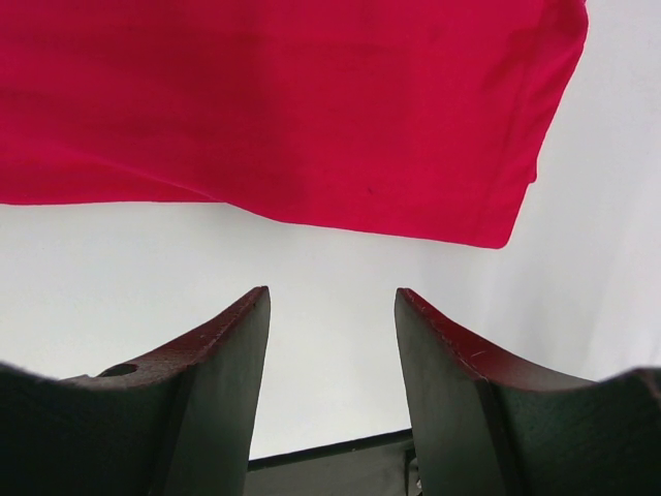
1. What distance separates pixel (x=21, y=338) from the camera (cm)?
Around 24.7 cm.
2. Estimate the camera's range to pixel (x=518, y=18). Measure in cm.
Depth: 20.4 cm.
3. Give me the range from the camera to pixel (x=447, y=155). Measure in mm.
Maybe 234 mm.
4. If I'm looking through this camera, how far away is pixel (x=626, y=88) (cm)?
Close to 24.8 cm.
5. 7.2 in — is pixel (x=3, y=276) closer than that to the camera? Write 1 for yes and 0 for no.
0
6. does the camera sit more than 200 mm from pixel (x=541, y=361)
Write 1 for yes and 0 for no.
1
